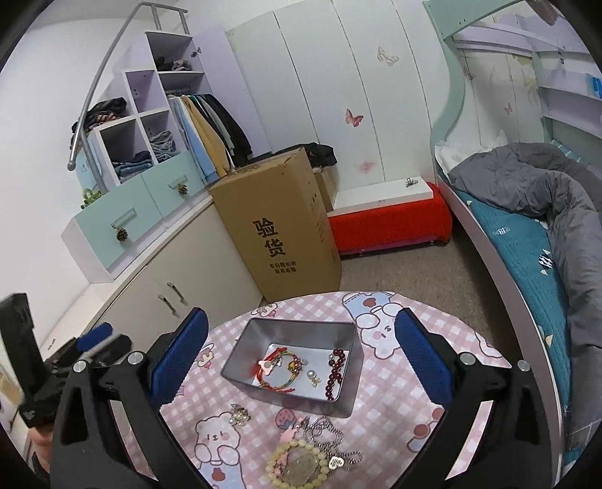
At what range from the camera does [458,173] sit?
3.417 ft

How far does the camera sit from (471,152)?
1.147m

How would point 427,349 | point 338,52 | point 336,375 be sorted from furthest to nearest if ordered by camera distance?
1. point 338,52
2. point 336,375
3. point 427,349

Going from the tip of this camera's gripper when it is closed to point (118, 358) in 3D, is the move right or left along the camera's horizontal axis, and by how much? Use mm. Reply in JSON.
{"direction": "left", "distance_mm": 157}

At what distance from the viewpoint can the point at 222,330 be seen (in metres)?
0.387

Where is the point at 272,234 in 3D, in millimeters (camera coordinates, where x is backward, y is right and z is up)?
(-1124, -131, 54)

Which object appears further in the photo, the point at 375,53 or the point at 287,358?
the point at 375,53

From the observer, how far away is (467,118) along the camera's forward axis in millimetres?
1094

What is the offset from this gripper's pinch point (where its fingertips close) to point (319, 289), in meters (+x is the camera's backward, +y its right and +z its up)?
(-1.144, 0.107, -0.210)

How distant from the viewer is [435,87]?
1.061 meters

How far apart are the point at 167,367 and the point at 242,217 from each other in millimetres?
1075

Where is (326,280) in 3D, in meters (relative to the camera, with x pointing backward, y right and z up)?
(-1.237, 0.142, -0.191)

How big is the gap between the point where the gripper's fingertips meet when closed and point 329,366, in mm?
185

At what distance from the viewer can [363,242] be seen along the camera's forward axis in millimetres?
1439

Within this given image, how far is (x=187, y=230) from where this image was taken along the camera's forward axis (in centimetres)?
94.5

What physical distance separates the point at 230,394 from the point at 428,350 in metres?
0.301

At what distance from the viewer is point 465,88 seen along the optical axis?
0.980m

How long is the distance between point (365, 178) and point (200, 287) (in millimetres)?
1277

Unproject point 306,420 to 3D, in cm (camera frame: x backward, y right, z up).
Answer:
(-21.2, 0.7, -20.2)

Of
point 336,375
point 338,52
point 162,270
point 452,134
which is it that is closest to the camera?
point 336,375

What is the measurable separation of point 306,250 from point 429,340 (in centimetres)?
107.2

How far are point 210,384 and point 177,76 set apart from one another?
63.52 inches

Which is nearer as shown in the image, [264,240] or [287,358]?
[287,358]

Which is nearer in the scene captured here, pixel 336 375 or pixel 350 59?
pixel 336 375

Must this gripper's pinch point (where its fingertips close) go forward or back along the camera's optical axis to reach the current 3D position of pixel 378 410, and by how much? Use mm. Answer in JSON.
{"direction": "forward", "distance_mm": 68}

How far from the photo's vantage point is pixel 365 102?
1.263 metres

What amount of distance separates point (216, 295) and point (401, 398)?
100.0cm
